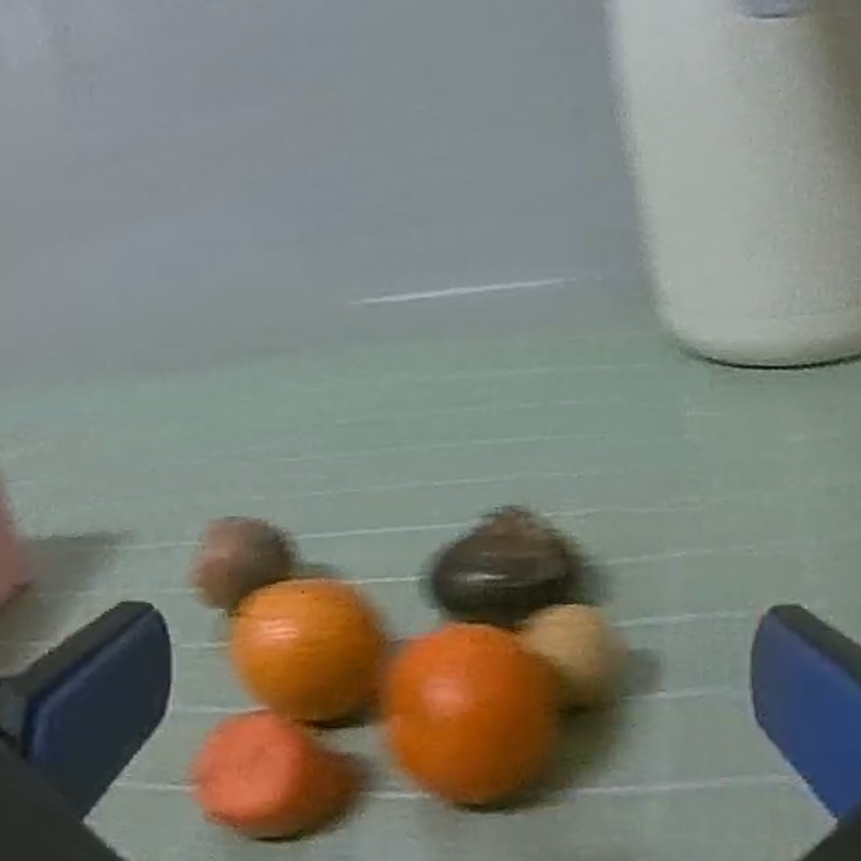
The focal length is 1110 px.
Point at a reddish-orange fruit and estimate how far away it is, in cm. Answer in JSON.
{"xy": [470, 700], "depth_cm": 22.2}
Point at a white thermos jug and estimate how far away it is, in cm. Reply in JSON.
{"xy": [760, 0], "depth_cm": 33.5}
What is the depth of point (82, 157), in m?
0.621
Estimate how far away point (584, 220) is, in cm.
56.1
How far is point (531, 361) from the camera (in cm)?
50.7
